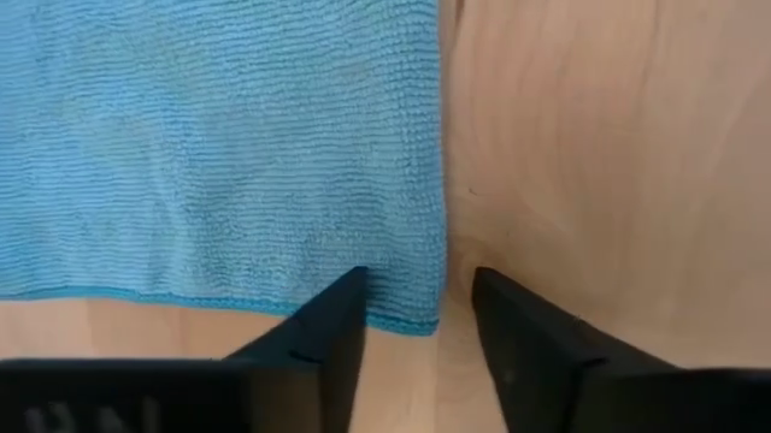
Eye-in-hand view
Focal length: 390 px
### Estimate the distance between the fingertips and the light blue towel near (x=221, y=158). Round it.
The fingertips are 3 inches from the light blue towel near (x=221, y=158).

